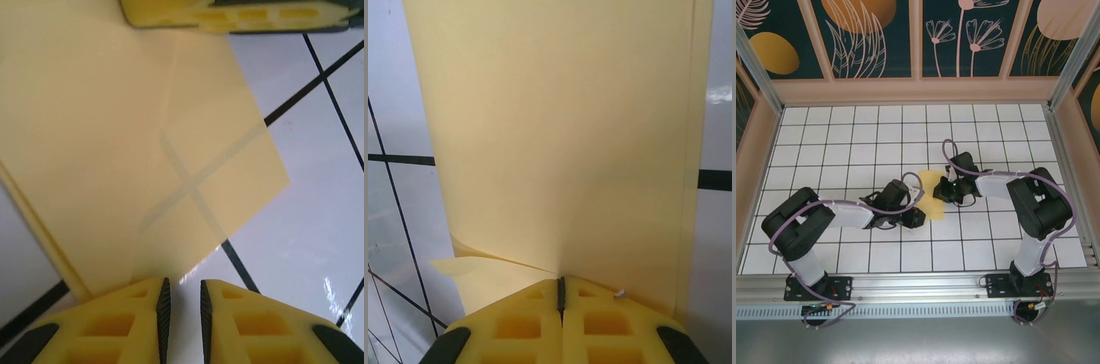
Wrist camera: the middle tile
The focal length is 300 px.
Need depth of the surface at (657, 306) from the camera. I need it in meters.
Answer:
0.074 m
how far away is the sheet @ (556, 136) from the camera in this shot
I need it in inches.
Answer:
3.1 in
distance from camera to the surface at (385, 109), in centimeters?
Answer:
14.1 cm
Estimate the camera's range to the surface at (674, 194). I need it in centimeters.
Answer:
6.3 cm
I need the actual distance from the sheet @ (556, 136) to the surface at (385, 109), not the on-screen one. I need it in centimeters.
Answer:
10.3 cm
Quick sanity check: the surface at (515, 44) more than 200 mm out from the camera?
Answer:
no
